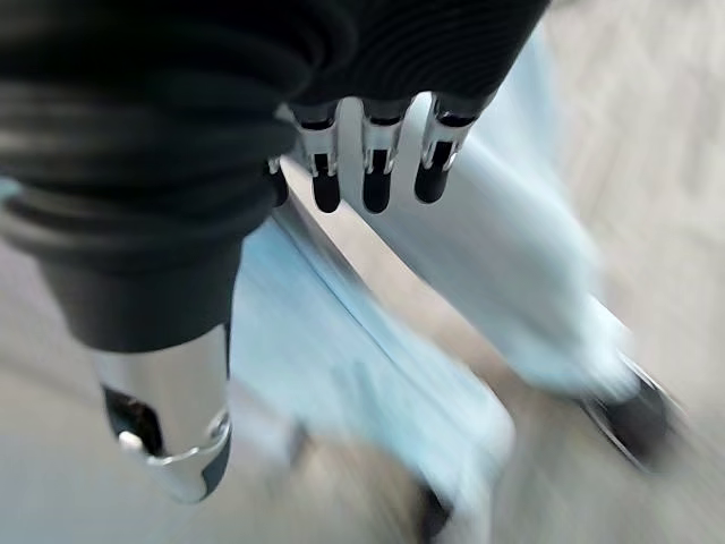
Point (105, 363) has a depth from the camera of 6.3 cm.
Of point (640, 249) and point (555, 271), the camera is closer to point (555, 271).
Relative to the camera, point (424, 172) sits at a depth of 13.9 cm.
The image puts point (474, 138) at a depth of 20.0 cm.
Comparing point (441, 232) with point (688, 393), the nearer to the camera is point (441, 232).
